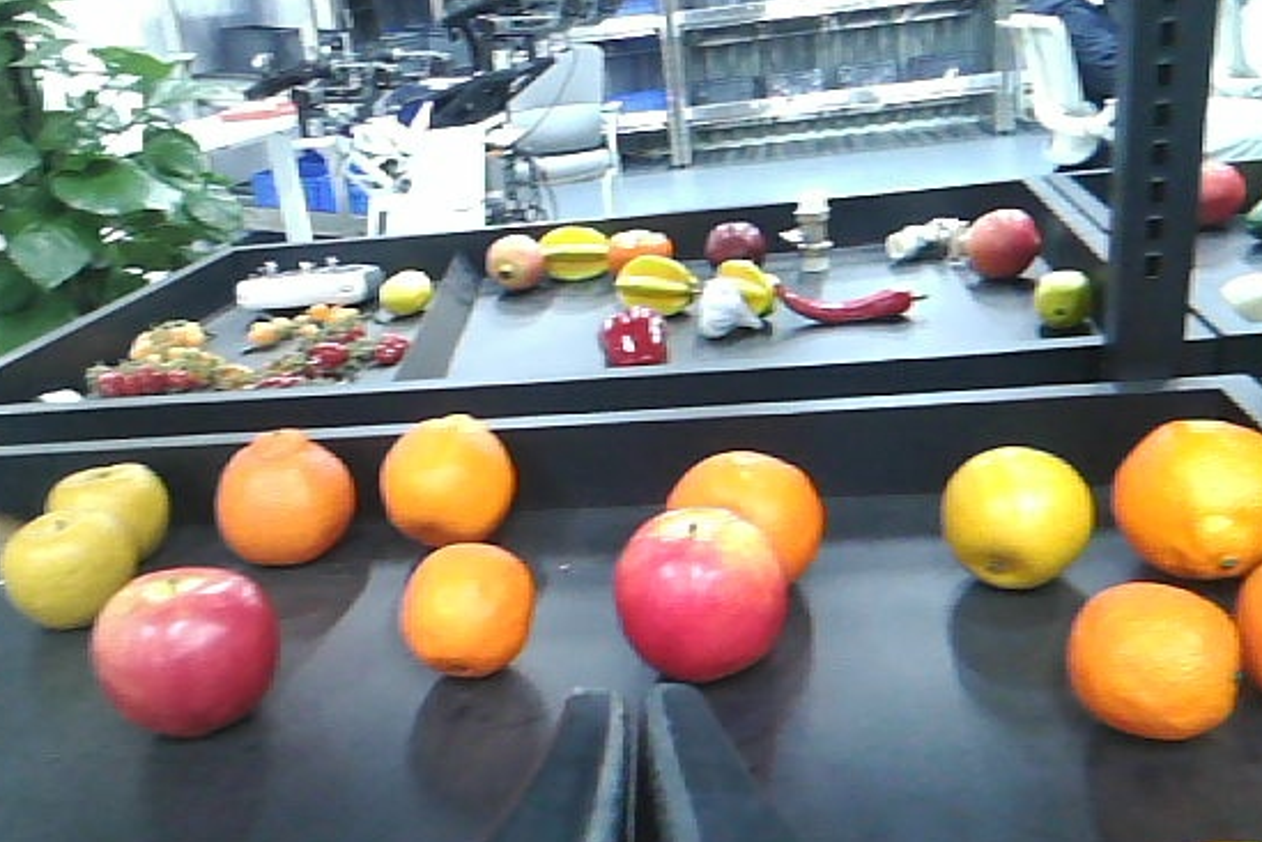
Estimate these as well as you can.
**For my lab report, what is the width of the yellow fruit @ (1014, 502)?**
83 mm

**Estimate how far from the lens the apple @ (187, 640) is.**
600 mm

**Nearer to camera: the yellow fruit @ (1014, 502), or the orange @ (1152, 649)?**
the orange

